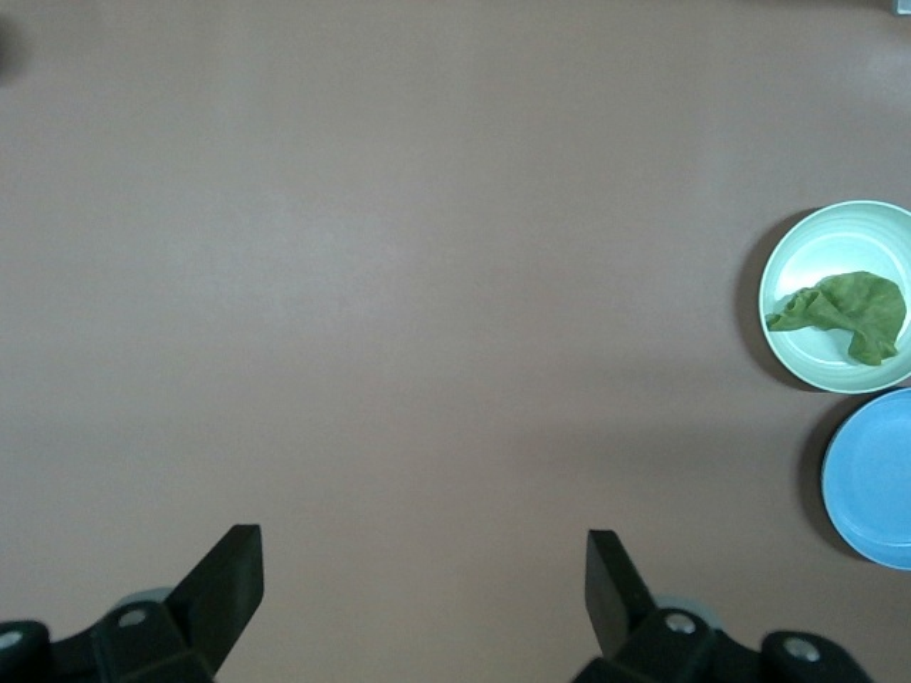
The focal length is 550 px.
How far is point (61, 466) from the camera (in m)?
0.623
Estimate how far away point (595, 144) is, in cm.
58.4
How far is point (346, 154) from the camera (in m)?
0.592
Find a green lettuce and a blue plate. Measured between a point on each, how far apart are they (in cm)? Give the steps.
Green lettuce: pixel (861, 302), depth ≈ 57.2 cm
Blue plate: pixel (869, 456), depth ≈ 59.2 cm
Offset in the image plane ≈ 16.6 cm
Depth offset = 59.2 − 57.2 = 2.0 cm
Straight-line distance = √(offset in the image plane² + depth offset²) = √(16.6² + 2.0²) = 16.7 cm
